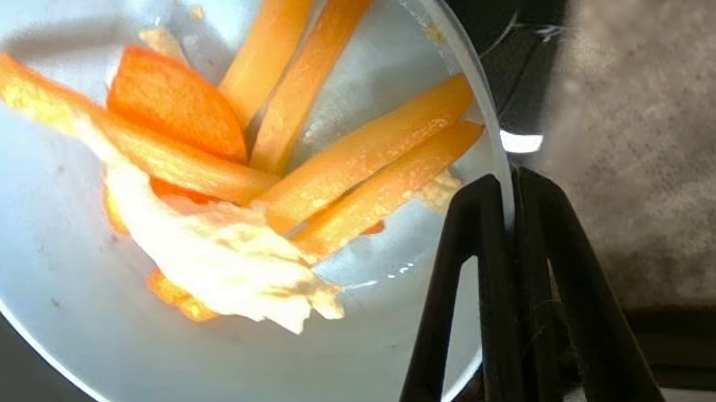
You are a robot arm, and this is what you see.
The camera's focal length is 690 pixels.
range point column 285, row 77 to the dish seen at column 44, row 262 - 7.4 centimetres.
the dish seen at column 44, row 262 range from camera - 17.3 centimetres.
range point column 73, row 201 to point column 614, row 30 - 59.8 centimetres.
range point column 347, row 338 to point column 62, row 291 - 6.9 centimetres.
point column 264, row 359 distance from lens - 17.9 centimetres.
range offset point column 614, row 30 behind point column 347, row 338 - 47.8 centimetres.
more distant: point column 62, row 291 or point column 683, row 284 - Point column 683, row 284.
